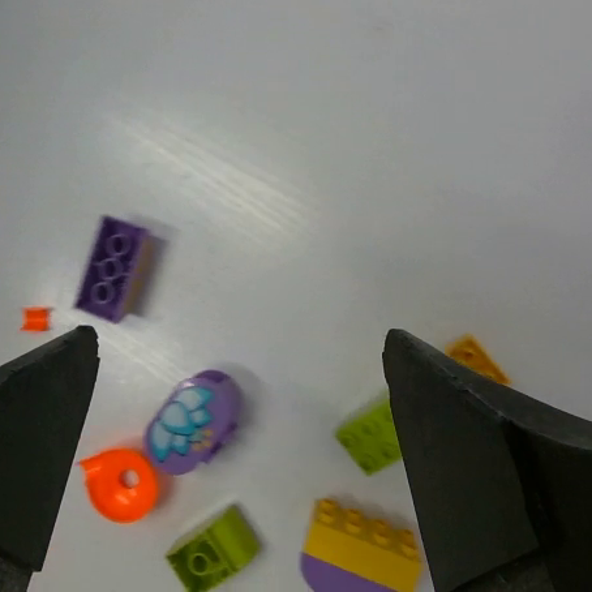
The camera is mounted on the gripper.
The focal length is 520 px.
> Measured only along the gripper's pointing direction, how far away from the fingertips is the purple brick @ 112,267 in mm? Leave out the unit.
133
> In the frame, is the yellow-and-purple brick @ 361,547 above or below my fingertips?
Below.
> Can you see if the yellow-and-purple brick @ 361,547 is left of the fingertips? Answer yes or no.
No.
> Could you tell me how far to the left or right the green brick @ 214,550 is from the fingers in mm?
left 21
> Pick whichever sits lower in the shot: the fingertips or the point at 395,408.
The point at 395,408.
